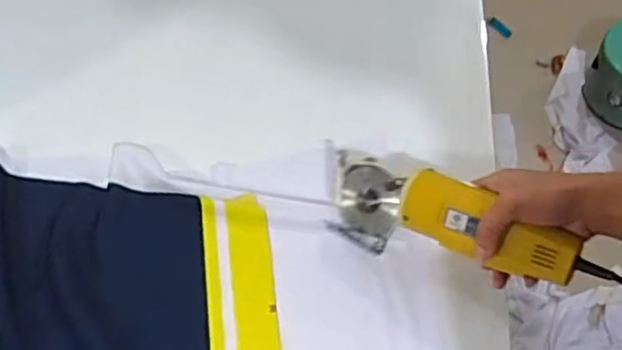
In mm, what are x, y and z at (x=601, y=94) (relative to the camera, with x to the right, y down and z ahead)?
(687, -195, 1564)

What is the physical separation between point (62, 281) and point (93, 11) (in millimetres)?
343

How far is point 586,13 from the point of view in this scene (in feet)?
6.092

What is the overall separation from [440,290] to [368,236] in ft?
0.290

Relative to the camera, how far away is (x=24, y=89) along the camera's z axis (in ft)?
2.860

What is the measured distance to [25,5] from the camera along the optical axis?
0.899 meters

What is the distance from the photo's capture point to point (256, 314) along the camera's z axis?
2.192ft

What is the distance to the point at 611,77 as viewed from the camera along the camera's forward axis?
1.539 m

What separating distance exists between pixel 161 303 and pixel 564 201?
38.9 centimetres

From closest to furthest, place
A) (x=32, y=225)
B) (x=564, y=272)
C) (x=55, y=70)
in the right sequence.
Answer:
(x=564, y=272) → (x=32, y=225) → (x=55, y=70)

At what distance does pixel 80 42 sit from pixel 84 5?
0.156 ft

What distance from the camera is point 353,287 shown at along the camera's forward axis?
0.683 meters

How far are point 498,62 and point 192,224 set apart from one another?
4.011 feet

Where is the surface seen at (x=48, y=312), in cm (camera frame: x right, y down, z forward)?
(-23.6, 13.0, 70.9)

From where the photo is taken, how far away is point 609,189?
1.760 feet

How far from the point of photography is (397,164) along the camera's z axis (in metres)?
0.736

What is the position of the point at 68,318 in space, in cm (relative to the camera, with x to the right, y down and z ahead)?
(-21.9, 13.6, 70.5)

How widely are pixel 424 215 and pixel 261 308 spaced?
0.178m

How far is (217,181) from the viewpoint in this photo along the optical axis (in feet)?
2.447

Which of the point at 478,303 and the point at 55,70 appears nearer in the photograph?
the point at 478,303

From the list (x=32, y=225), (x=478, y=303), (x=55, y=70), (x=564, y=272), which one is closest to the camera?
(x=564, y=272)

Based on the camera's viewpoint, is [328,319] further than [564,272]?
Yes
